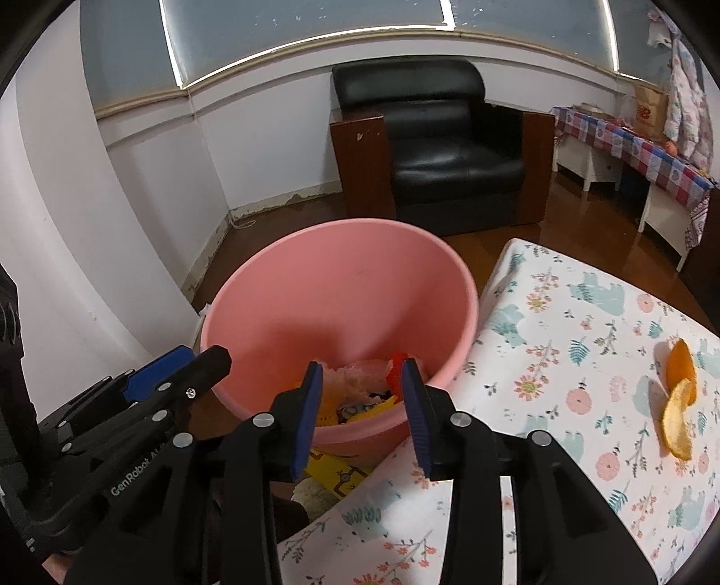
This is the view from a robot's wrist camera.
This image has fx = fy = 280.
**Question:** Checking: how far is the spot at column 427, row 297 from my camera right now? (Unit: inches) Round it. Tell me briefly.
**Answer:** It's roughly 11 inches from the lens.

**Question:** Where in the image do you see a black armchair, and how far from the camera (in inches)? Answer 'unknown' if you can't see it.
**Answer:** column 445, row 134, 45 inches

